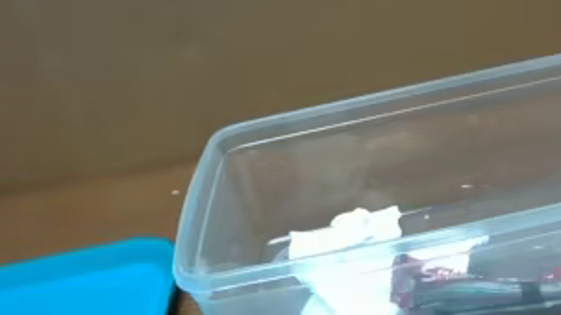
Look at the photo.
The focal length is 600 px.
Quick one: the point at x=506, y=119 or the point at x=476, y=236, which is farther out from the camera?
Measured from the camera, the farther of the point at x=476, y=236 and the point at x=506, y=119 is the point at x=506, y=119.
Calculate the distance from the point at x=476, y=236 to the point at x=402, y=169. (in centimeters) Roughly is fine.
The point at x=476, y=236 and the point at x=402, y=169 sit about 18 cm from each other.
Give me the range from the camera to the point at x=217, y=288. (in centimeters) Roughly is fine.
Measured from the camera, the point at x=217, y=288 is 28 cm away.
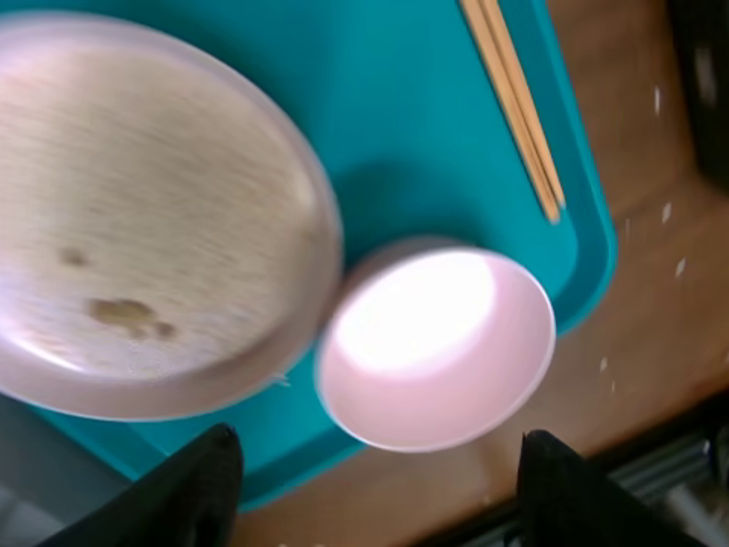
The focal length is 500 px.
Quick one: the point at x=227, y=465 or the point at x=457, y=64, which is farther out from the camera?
Measured from the camera, the farther of the point at x=457, y=64 and the point at x=227, y=465 is the point at x=457, y=64.
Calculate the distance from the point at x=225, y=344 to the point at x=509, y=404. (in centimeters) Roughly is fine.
The point at x=225, y=344 and the point at x=509, y=404 sit about 15 cm from each other.
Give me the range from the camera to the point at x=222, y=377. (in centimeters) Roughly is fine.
Measured from the camera, the point at x=222, y=377 is 26 cm away.
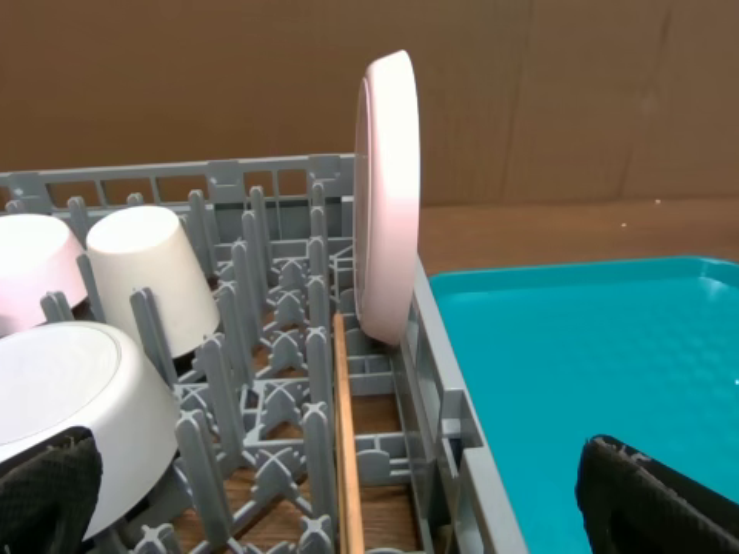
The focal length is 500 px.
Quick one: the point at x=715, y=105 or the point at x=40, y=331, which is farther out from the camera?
Measured from the camera, the farther of the point at x=40, y=331 and the point at x=715, y=105 is the point at x=715, y=105.
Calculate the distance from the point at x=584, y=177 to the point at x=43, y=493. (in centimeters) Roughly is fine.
The point at x=584, y=177 and the point at x=43, y=493 sit about 64 cm from each other.
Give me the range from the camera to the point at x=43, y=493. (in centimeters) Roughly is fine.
Measured from the camera, the point at x=43, y=493 is 8 cm away.
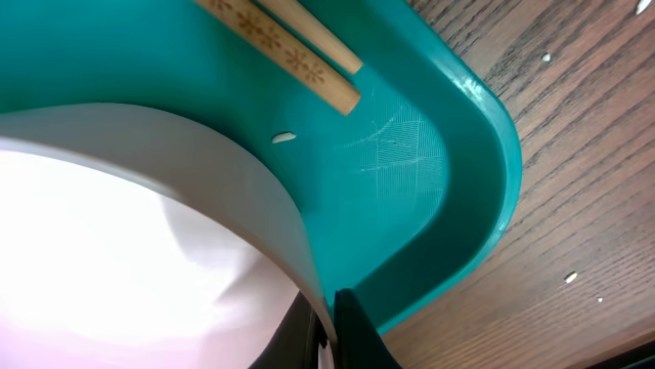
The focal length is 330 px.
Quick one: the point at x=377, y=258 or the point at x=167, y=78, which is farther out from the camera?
Measured from the camera, the farther of the point at x=167, y=78 and the point at x=377, y=258 is the point at x=377, y=258.
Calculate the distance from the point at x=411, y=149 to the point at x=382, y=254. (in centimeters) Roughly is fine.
The point at x=411, y=149 and the point at x=382, y=254 sit about 4 cm from each other.
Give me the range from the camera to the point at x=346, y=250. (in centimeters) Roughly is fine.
Measured from the camera, the point at x=346, y=250 is 12 cm away.
